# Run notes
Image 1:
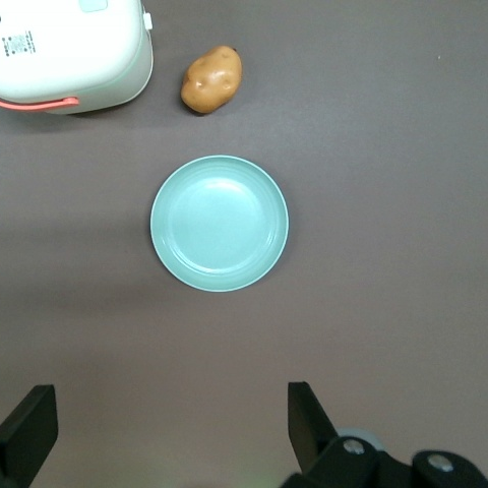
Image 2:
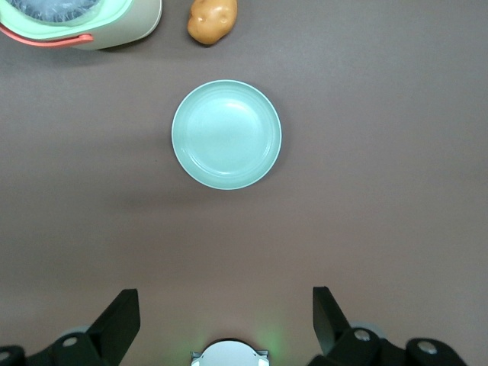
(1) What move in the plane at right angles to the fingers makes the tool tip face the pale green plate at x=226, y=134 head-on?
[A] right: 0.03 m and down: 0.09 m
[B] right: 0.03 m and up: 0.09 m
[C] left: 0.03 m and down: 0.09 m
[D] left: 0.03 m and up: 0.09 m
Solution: D
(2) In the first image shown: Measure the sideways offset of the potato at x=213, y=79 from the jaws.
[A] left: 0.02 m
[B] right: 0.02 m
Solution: B
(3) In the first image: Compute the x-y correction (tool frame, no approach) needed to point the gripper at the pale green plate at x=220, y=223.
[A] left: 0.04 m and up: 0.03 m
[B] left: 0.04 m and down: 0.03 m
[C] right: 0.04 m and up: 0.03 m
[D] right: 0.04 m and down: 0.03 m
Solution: C
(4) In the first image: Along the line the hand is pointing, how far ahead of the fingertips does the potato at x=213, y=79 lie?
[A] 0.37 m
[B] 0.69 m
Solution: A
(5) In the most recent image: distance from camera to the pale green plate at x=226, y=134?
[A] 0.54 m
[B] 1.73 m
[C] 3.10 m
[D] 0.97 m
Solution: A
